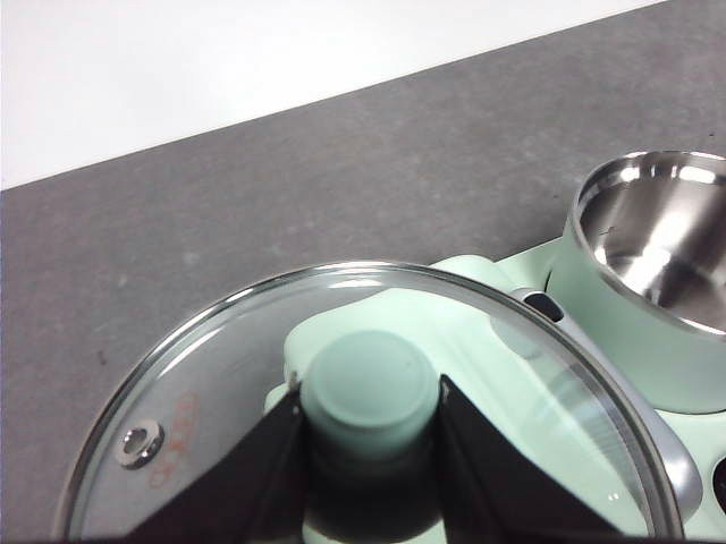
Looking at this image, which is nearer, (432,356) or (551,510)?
(551,510)

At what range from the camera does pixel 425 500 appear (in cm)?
10.3

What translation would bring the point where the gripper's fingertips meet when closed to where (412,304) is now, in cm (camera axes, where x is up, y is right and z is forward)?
(1.9, 1.3, 5.1)

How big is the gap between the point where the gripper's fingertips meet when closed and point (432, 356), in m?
0.040

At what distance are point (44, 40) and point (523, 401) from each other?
56.6 centimetres

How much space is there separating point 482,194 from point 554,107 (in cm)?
19.6

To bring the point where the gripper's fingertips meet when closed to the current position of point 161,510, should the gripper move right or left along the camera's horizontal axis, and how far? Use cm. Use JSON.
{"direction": "left", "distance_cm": 3.0}

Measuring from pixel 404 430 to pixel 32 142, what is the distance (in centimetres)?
62.3

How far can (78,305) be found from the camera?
47.1cm

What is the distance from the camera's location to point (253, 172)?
58.8cm

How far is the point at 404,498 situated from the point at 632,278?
349 mm

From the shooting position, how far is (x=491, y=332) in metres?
0.165

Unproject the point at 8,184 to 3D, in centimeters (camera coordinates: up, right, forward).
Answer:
(10.0, -40.9, 58.2)

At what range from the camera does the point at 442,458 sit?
9.5 centimetres

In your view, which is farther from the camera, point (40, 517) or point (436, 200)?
point (436, 200)

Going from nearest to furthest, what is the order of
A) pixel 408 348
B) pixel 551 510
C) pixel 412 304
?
pixel 551 510 < pixel 408 348 < pixel 412 304

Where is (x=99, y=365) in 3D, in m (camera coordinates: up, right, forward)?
(-0.077, -0.225, 0.428)

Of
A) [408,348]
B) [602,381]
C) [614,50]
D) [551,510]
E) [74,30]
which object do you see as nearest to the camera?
[551,510]

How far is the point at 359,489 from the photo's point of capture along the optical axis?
10.0 centimetres

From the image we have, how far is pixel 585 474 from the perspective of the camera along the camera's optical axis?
0.454 ft

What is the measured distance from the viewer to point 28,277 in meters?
0.495

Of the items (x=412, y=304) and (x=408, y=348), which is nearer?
(x=408, y=348)

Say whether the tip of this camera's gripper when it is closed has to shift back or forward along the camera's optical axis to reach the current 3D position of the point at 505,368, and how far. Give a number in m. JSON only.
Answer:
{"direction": "forward", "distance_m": 0.033}

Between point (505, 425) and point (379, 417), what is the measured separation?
61 mm

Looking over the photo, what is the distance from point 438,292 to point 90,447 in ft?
0.371

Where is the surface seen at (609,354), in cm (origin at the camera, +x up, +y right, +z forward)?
(-5.0, 14.6, 31.8)

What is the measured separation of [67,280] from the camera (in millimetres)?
491
